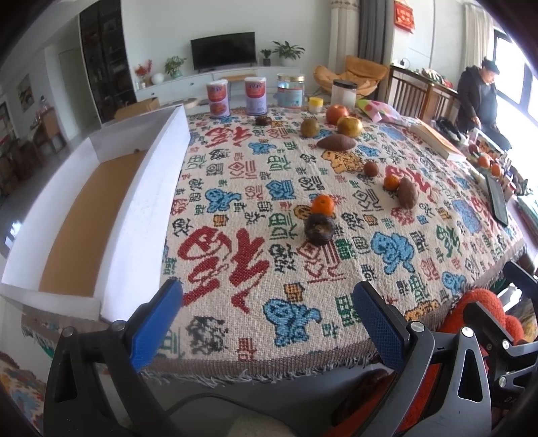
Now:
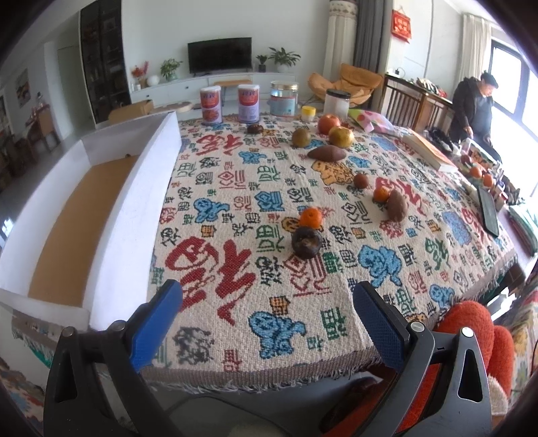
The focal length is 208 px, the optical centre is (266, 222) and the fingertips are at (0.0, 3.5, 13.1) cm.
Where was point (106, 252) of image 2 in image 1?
[117, 243]
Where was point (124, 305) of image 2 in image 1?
[136, 296]
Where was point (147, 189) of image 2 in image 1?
[158, 181]
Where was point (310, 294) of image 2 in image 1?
[324, 280]
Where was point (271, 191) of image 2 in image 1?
[282, 180]
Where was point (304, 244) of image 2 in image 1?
[317, 230]
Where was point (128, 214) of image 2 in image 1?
[139, 205]
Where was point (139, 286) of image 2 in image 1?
[151, 277]
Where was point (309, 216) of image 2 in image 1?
[321, 203]
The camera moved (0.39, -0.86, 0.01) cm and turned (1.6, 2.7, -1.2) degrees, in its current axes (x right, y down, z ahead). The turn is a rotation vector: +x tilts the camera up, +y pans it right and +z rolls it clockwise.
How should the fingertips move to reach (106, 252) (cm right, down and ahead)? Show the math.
Same point in image 1: (117, 243)
Lens distortion: too large to triangulate
Depth ~ 14.9 cm
Right of the camera ~ -14.8 cm
Down from the camera ~ 2.8 cm
From the fingertips = (right, down, depth) - fingertips = (-14.8, 2.8, 14.9) - (0.0, 3.5, 13.1) = (-14.8, -0.7, 1.8) cm
Between the fingers? no
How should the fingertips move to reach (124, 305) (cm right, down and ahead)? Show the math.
Same point in image 1: (136, 296)
Lens distortion: too large to triangulate
Depth ~ 16.3 cm
Right of the camera ~ -14.4 cm
Down from the camera ~ 8.5 cm
From the fingertips = (right, down, depth) - fingertips = (-14.4, 8.5, 16.3) - (0.0, 3.5, 13.1) = (-14.4, 5.0, 3.2) cm
Between the fingers? no
